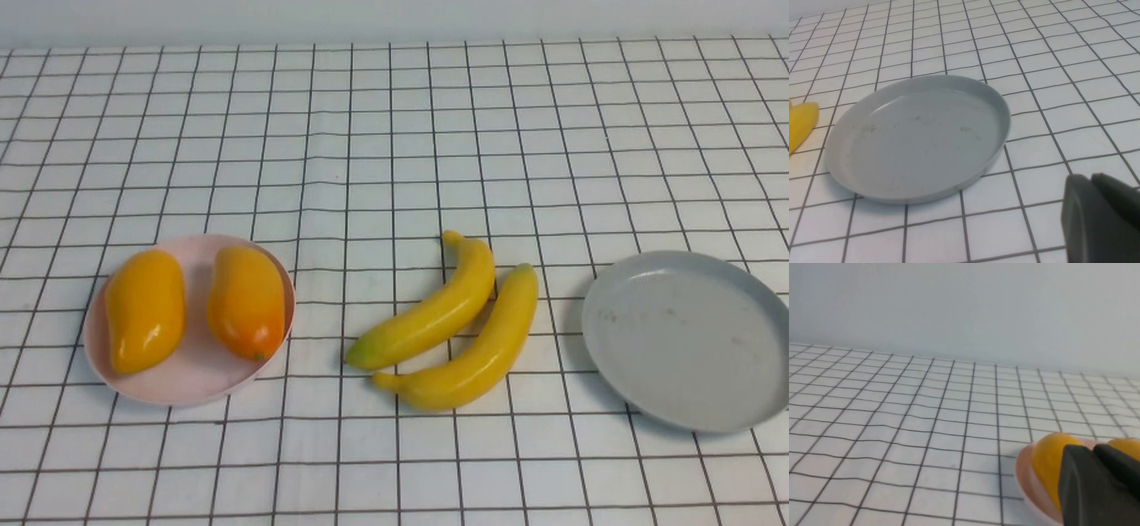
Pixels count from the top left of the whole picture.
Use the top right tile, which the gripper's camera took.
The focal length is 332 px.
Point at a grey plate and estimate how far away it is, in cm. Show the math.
Position in the image: (918, 142)
Endpoints: (826, 165), (1011, 116)
Span in pixels = √((1011 − 826)² + (165 − 116)²) = 191 px
Physical span ≈ 18.8 cm
Depth = focal length × physical span / span in pixels = 332 × 18.8 / 191 = 32.7 cm
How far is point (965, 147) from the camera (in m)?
0.333
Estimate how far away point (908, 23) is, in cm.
60.9
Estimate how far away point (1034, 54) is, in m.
0.461
